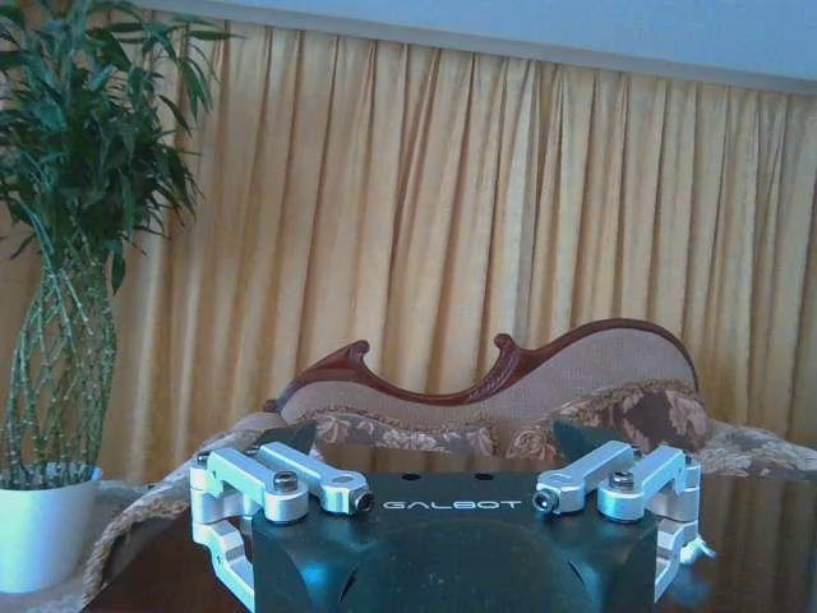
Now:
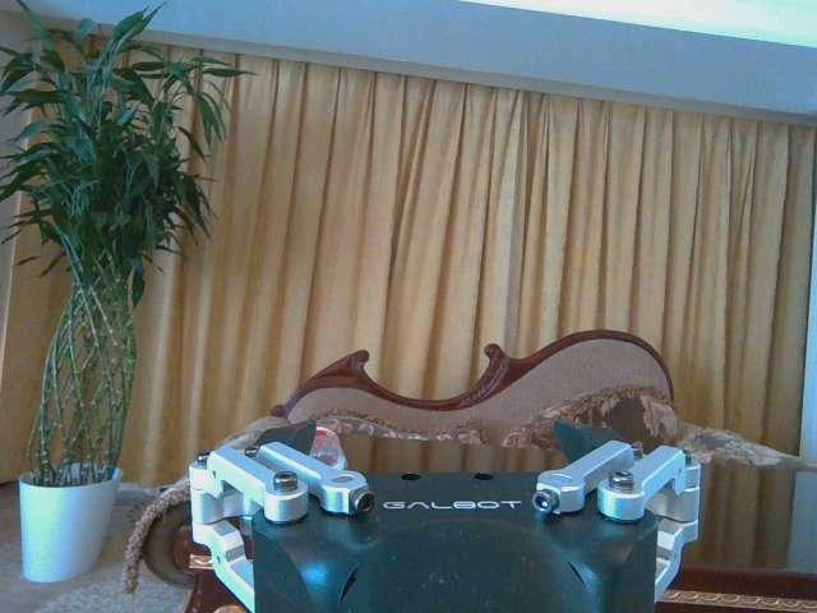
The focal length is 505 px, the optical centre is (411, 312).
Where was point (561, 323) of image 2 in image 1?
[574, 312]
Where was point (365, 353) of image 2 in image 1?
[365, 343]
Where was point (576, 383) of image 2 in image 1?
[594, 377]
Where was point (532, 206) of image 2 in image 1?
[545, 186]
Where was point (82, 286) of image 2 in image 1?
[53, 270]
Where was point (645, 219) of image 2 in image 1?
[665, 200]
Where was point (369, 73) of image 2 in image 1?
[369, 41]
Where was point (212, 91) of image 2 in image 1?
[198, 58]
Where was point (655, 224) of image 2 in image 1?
[676, 205]
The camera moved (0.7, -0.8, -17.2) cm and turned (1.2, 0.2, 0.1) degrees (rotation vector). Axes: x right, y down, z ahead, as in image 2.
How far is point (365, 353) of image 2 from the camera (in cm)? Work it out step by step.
In image 1: (365, 343)
Lens distortion: small
With the camera's turn undone = (365, 343) rotated by (-1.2, -0.2, -0.1) degrees = (363, 354)
Shift in x = 363 - 365 = -2 px, too small to triangulate
Estimated depth ~ 213.7 cm
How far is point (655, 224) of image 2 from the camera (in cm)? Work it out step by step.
In image 1: (676, 205)
Lens distortion: small
With the camera's turn undone = (676, 205) rotated by (-1.2, -0.2, -0.1) degrees = (672, 216)
Shift in x = 672 - 655 = 17 px
Pixels from centre = 672 - 411 = 261 px
Depth = (focal length * move right - pixels from centre * move ahead) / shift = (505 * 0.7 - 261 * (-17.2)) / 17 = (353.5 - (-4489.2)) / 17 = 4842.7 / 17 = 284.9 cm
